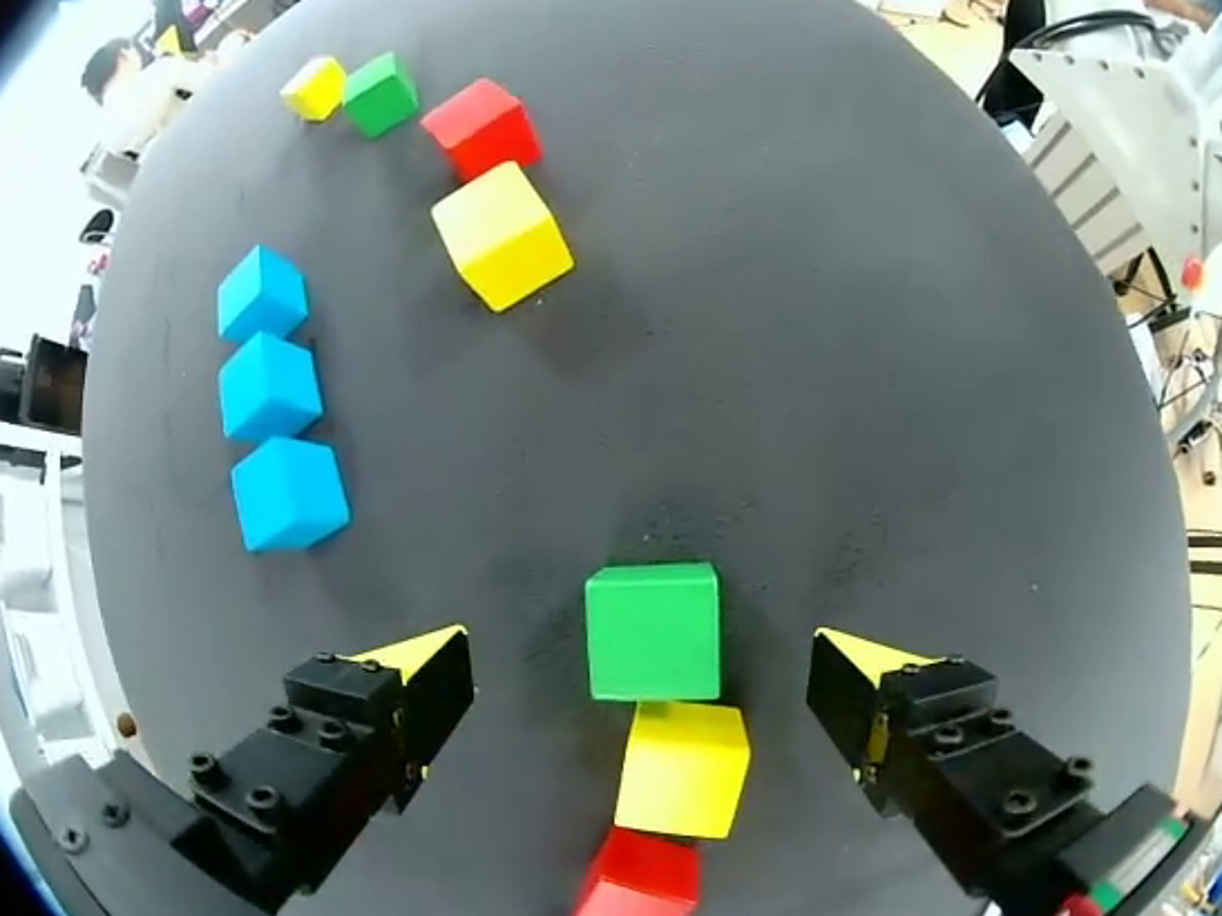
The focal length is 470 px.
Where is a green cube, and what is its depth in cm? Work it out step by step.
Position in the image: (651, 628)
Edges: (586, 633), (720, 633)
Span in pixels = 720 - 586 = 134 px
Physical span ≈ 3.1 cm
Distance = focal length * physical span / span in pixels = 470 * 3.1 / 134 = 10.9 cm
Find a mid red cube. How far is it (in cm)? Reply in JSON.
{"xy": [481, 123], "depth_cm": 12.2}
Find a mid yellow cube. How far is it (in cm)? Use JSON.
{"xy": [499, 233], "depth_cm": 11.6}
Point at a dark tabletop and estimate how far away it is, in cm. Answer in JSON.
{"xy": [910, 363], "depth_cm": 13.0}
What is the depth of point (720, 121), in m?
0.146
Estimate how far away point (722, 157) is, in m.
0.144
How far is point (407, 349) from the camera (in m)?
0.148
